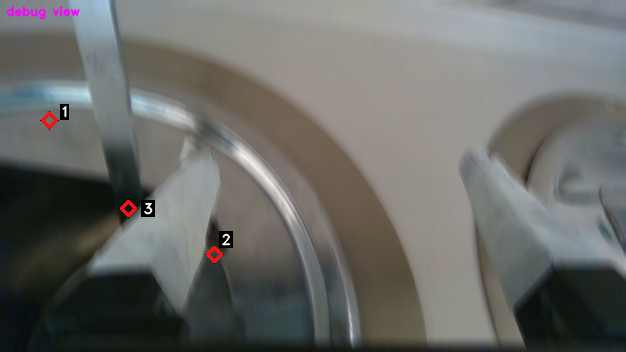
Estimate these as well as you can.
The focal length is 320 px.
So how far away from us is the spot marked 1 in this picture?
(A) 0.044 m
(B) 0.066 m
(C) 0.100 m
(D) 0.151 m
D

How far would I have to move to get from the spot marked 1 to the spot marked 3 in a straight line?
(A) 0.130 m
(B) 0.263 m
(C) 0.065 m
C

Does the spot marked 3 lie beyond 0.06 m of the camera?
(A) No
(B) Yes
B

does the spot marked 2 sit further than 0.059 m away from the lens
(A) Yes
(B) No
A

